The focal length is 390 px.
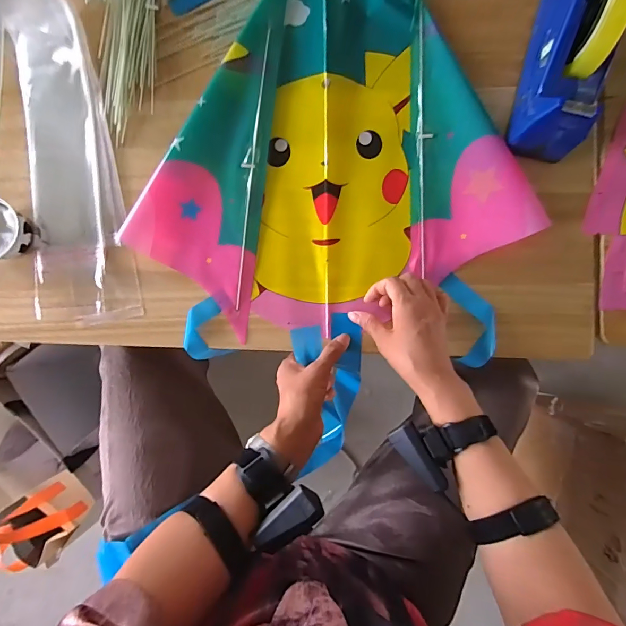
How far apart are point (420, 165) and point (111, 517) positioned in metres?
0.59

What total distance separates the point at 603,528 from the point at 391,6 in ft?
2.75

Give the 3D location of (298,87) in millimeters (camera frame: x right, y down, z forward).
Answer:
(-19, -290, 503)

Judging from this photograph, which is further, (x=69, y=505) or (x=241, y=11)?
(x=69, y=505)

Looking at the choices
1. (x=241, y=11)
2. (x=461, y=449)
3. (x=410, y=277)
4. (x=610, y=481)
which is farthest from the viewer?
(x=610, y=481)

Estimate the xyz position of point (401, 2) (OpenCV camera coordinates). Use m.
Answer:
(0.114, -0.400, 0.502)

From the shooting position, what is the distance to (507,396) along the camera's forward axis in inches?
20.50

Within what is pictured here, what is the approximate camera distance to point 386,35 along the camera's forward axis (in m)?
0.51

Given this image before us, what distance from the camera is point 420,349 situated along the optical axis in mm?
407

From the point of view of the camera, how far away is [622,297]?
48.6 cm

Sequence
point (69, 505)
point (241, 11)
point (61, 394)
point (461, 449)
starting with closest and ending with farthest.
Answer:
point (461, 449), point (241, 11), point (69, 505), point (61, 394)

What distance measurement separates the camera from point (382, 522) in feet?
1.64

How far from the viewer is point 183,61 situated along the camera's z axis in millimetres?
521

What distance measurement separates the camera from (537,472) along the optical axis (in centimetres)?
80.2

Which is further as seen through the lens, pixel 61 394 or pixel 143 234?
pixel 61 394

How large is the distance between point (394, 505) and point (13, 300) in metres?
0.56

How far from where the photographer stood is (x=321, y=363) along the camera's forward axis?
0.45m

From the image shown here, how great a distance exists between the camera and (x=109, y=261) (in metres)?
0.51

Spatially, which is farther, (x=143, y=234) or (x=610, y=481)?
(x=610, y=481)

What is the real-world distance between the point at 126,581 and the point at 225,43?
61.3 centimetres

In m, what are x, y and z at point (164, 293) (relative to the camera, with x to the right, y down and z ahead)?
(-0.191, -0.024, 0.504)

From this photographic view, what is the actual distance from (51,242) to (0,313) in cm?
11.1

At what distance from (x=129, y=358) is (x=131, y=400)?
2.28 inches
